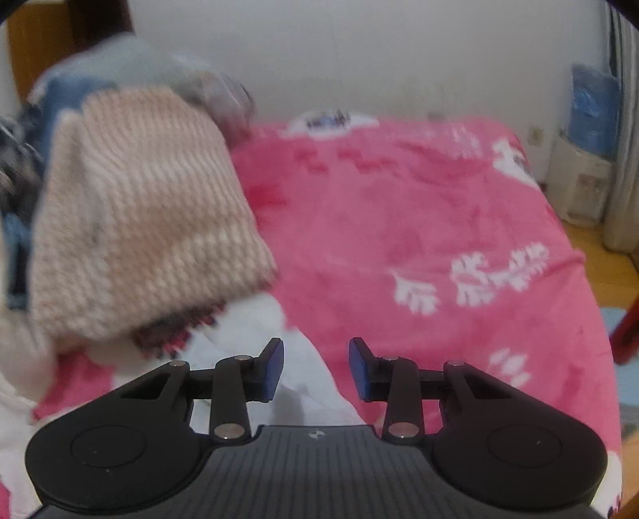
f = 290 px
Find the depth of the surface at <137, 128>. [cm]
About 26.2 centimetres
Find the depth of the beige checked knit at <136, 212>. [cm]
About 21.9 centimetres
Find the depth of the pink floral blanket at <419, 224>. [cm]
About 31.3 centimetres
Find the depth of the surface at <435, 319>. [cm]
About 21.4 centimetres
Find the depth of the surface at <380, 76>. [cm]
About 104.7 centimetres
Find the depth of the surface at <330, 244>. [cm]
About 31.7 centimetres
